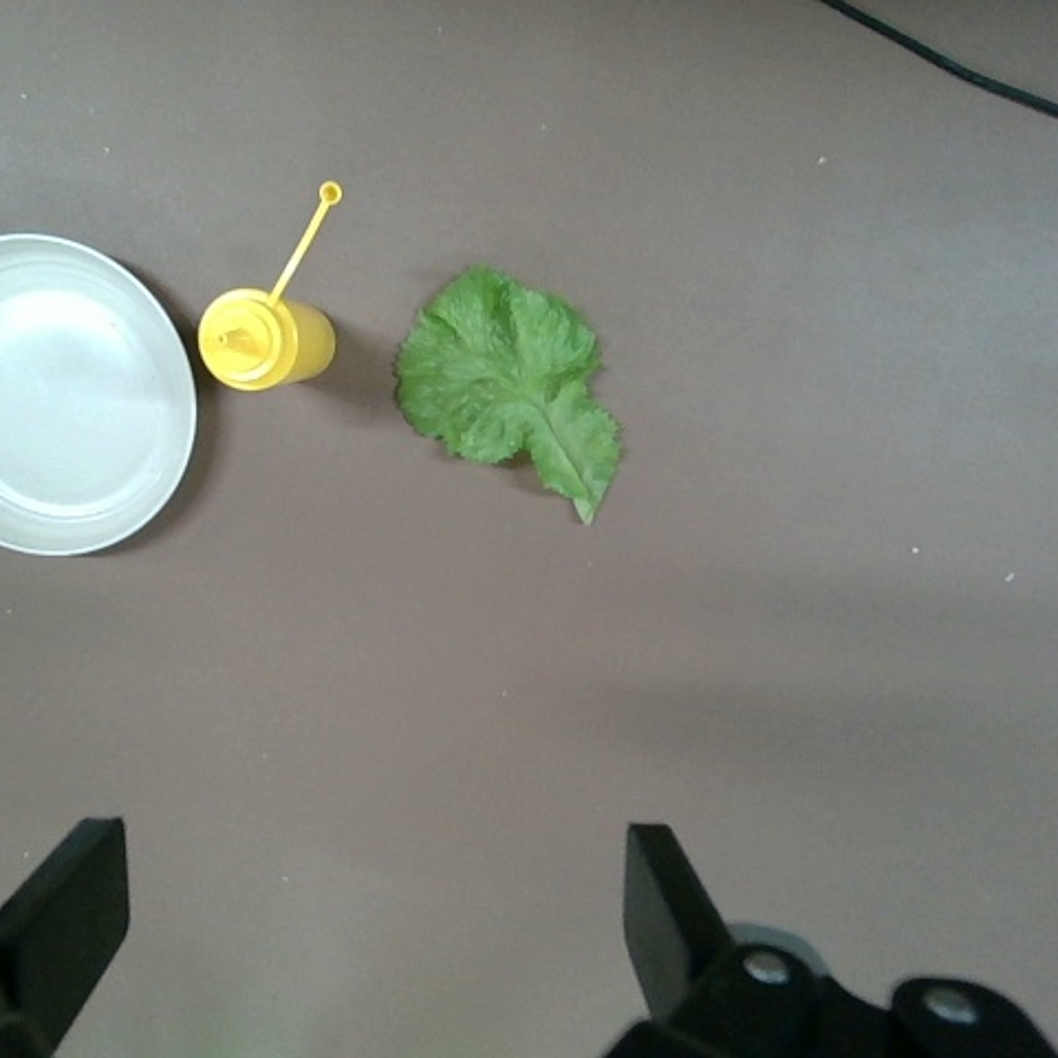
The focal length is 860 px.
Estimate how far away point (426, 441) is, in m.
0.549
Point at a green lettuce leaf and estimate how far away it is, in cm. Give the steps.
Pixel: (494, 362)
Opposite edges: (414, 328), (617, 434)
Size in the image = √((617 − 414)² + (434 − 328)²) = 229 px
Real size ≈ 14.3 cm
Distance = focal length × real size ÷ size in the image = 860 × 14.3 ÷ 229 = 53.7 cm
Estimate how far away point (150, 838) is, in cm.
61.5
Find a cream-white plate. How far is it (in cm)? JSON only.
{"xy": [40, 380], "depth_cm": 54.4}
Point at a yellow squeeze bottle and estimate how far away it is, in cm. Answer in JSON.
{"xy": [261, 340], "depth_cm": 39.0}
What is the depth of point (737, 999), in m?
0.098
